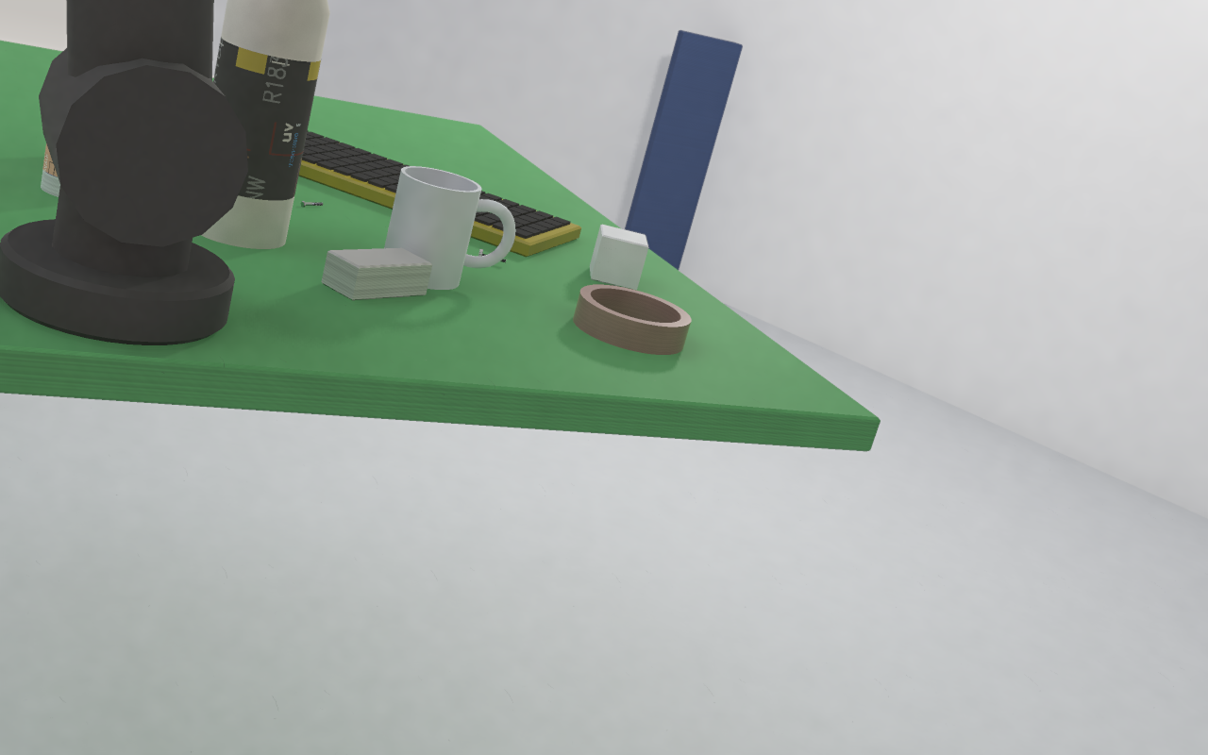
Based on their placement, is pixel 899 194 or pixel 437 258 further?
pixel 899 194

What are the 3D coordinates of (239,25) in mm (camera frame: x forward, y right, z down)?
(1065, -271, -261)

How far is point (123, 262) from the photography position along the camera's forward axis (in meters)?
0.880

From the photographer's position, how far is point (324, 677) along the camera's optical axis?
197.4cm

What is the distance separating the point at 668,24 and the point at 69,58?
3750 mm

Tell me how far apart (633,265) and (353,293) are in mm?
315

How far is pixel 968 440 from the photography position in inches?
148.57

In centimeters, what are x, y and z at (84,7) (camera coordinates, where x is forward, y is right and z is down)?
(83.1, -30.0, -21.4)

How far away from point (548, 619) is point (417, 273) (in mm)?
1274

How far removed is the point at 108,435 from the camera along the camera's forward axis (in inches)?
98.25

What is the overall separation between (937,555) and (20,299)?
2381 mm

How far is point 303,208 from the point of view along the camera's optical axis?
4.170ft

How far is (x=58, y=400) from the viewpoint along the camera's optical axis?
8.450ft

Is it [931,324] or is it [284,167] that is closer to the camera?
[284,167]

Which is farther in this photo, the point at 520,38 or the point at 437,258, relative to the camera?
the point at 520,38

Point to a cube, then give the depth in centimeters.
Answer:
[618,257], 128.8 centimeters

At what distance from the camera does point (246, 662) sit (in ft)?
6.429

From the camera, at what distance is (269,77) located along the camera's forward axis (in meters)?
1.073
